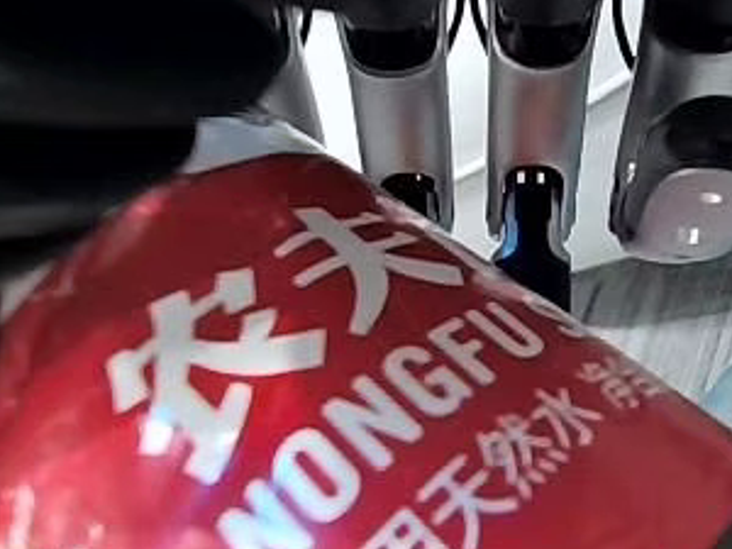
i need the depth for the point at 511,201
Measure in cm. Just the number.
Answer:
13.6
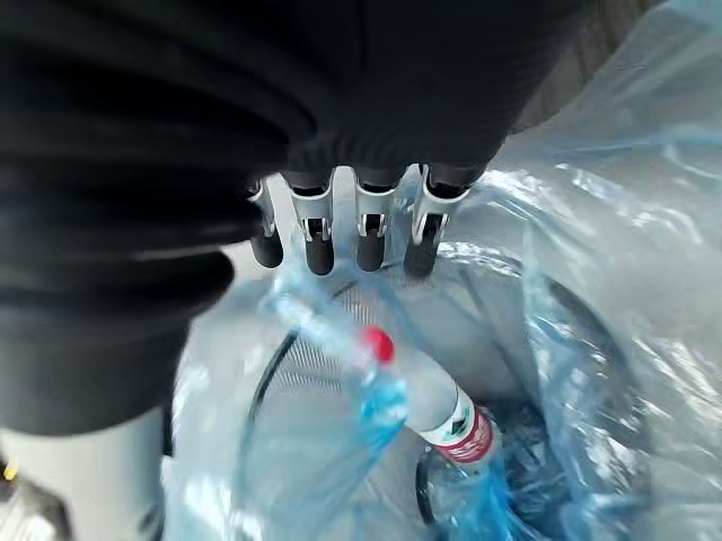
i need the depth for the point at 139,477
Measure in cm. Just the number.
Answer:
11.1
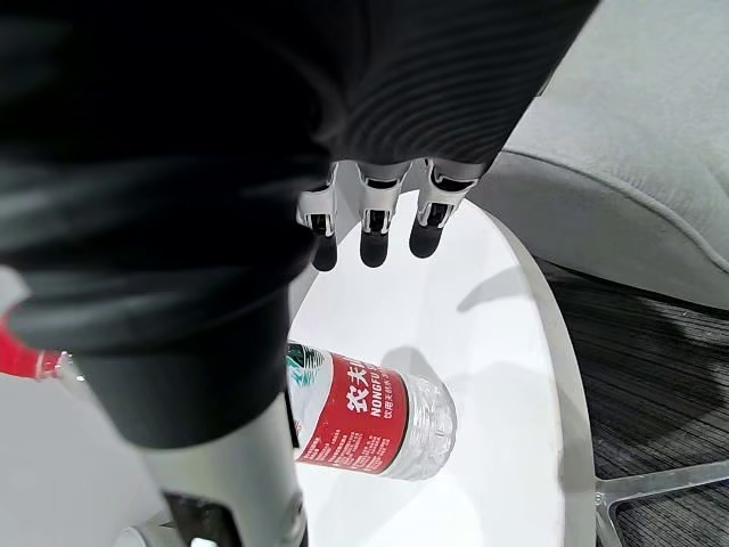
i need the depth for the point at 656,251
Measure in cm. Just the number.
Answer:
30.7
